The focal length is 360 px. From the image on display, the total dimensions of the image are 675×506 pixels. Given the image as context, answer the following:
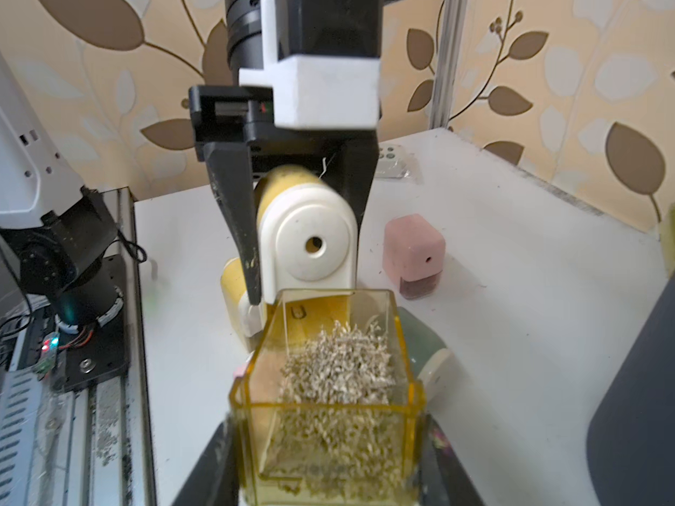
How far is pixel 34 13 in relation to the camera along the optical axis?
1.635ft

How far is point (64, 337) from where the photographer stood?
410 mm

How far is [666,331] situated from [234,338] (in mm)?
381

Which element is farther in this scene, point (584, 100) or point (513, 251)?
point (584, 100)

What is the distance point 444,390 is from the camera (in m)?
0.373

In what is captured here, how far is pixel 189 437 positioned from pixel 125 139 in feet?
1.698

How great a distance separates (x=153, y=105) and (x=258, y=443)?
68.4 centimetres

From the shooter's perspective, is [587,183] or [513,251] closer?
[513,251]

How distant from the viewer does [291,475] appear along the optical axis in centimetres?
9.0

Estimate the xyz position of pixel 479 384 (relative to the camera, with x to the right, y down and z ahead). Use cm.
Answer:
(14.4, 12.4, 37.8)

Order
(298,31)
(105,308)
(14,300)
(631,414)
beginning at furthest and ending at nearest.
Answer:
(14,300) > (105,308) > (631,414) > (298,31)

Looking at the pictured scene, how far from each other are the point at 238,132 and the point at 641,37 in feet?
2.017

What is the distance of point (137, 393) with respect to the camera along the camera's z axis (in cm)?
37.4

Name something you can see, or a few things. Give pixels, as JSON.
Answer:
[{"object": "clear yellow tray", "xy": [327, 410]}]

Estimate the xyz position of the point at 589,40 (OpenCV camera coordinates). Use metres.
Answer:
(0.392, -0.310, 0.564)

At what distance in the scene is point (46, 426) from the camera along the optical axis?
1.133 ft

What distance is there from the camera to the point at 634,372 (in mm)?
249

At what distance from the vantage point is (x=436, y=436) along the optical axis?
92 millimetres
